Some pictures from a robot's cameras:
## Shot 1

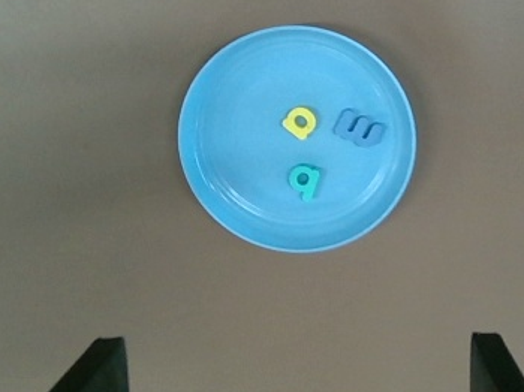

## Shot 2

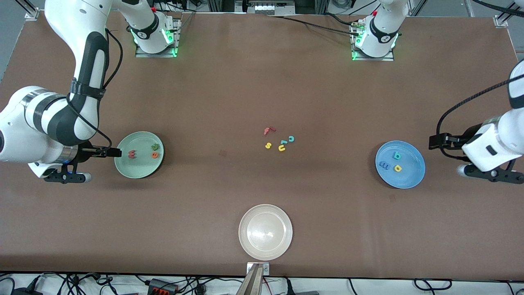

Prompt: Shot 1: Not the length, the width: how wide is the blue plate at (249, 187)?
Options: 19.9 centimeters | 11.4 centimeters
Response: 19.9 centimeters

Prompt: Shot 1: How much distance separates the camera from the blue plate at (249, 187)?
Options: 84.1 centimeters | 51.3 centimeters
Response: 51.3 centimeters

